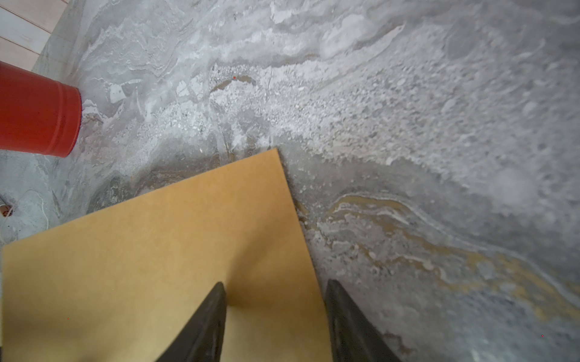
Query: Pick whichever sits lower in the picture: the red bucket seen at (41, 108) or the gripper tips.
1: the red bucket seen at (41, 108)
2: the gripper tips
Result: 2
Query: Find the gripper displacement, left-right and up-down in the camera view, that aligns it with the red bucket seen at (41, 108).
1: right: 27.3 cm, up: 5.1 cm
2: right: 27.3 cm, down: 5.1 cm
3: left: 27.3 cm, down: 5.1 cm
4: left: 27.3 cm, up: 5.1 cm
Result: 4
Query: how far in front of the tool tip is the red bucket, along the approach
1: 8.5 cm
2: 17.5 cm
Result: 2
